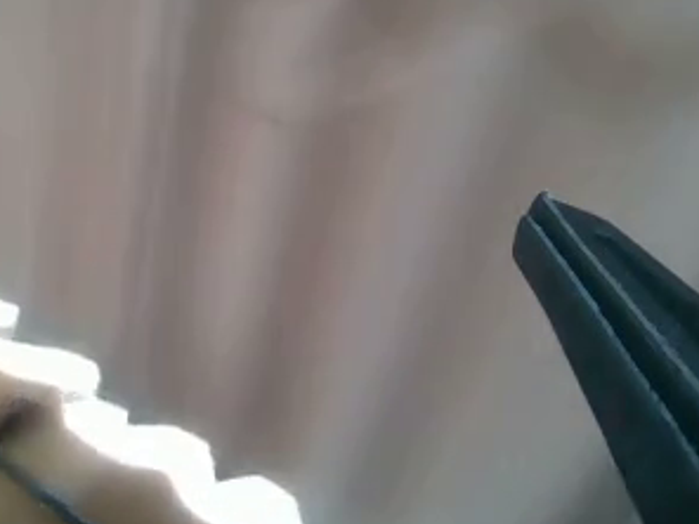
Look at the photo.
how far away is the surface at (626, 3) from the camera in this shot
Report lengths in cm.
approx. 66.5 centimetres
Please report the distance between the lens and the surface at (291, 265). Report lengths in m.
approx. 0.915 metres
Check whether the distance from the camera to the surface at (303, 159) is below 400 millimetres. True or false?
false
